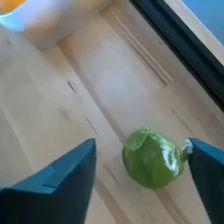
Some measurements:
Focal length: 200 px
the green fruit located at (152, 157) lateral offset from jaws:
right 0.3 inches
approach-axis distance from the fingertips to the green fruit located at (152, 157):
1.2 inches
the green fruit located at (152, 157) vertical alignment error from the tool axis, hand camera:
down 1.1 inches
